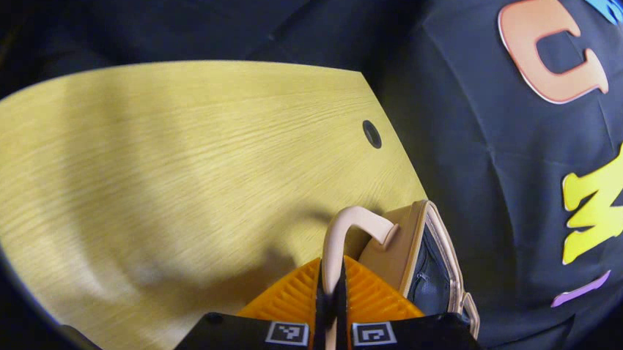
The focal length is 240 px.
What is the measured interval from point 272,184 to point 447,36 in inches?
17.17

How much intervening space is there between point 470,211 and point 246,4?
2.298 feet

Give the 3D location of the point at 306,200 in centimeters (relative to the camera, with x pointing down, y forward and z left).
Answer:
(2.3, 18.1, 0.4)

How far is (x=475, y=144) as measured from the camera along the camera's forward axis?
0.374m

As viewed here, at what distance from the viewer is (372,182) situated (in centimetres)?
28.3

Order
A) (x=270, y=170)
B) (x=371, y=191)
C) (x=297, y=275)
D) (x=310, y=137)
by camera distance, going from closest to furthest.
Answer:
(x=297, y=275) < (x=270, y=170) < (x=310, y=137) < (x=371, y=191)

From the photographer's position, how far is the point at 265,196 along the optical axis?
0.152 m

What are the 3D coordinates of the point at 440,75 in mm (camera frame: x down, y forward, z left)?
(-213, 353, -240)

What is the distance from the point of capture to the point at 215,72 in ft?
0.469

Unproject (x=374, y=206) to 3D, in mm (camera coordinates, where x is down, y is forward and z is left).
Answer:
(43, 265, -73)

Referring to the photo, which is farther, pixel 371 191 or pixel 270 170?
pixel 371 191

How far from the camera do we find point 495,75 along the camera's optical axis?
0.295 meters

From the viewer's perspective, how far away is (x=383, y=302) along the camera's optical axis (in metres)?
0.088

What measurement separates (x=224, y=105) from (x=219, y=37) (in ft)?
1.351

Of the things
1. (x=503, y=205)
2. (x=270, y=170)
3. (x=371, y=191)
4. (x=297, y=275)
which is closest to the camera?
(x=297, y=275)

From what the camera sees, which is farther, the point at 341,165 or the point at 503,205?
the point at 503,205

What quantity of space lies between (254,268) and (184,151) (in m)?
0.086

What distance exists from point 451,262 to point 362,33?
50.5 centimetres

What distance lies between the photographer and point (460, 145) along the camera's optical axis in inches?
15.41

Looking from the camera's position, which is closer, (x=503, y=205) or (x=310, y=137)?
(x=310, y=137)

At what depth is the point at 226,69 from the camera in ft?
0.496

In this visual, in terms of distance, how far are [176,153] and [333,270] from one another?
110 mm

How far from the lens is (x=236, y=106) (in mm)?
152
